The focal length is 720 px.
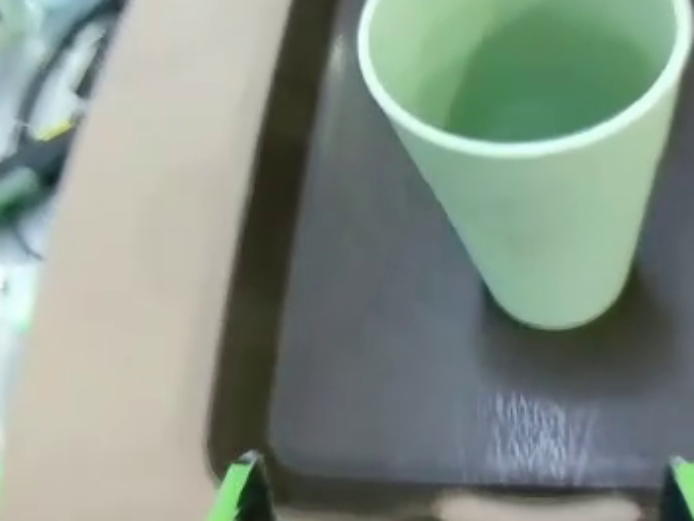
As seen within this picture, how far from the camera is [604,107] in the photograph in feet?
0.799

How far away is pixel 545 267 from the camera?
0.225 meters

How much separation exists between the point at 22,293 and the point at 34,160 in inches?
4.76

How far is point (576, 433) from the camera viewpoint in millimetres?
275

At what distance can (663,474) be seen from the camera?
0.256 m

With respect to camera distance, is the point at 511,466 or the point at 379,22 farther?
the point at 511,466

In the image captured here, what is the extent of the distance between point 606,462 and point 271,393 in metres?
0.154

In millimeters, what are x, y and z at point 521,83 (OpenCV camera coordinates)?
(62, -65, 249)

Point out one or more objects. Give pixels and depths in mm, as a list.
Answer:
- cup (531, 103): 258 mm

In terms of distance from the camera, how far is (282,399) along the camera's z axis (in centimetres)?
32.6

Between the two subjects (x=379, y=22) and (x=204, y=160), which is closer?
(x=379, y=22)

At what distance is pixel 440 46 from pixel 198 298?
0.205m

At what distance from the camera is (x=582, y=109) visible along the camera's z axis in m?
0.253

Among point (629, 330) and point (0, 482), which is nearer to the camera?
point (629, 330)

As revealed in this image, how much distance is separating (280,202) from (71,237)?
0.151 m

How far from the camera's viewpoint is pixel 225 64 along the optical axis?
0.441 m

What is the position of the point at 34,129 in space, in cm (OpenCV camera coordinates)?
(-33.9, -13.9, 71.5)

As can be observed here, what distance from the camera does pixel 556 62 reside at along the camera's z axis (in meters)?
0.236
